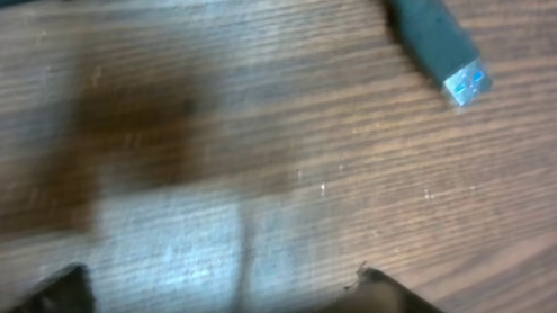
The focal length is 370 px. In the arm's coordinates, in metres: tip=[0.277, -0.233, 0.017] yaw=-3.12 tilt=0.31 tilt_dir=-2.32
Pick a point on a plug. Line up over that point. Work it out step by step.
Plug: at (439, 46)
Spot straight below the gripper: (208, 237)
Gap right in the picture ≈ 0.073 m
Gap up in the picture ≈ 0.062 m
Picture right, in the arm's axes = (cos(yaw), sin(yaw)) = (cos(-3.12), sin(-3.12)) = (-1.000, -0.022)
Picture up, in the arm's axes = (-sin(yaw), cos(yaw)) = (0.022, -1.000)
Move = gap right × picture right + gap up × picture up = 0.073 × (-1.000, -0.022) + 0.062 × (0.022, -1.000) = (-0.072, -0.064) m
Goal = tip + move = (0.277, -0.233) + (-0.072, -0.064) = (0.205, -0.297) m
Distance to move = √((-0.072)² + (-0.064)²) = 0.096 m
Lined up before the move (within 0.02 m)? 0.096 ≥ 0.02, so no
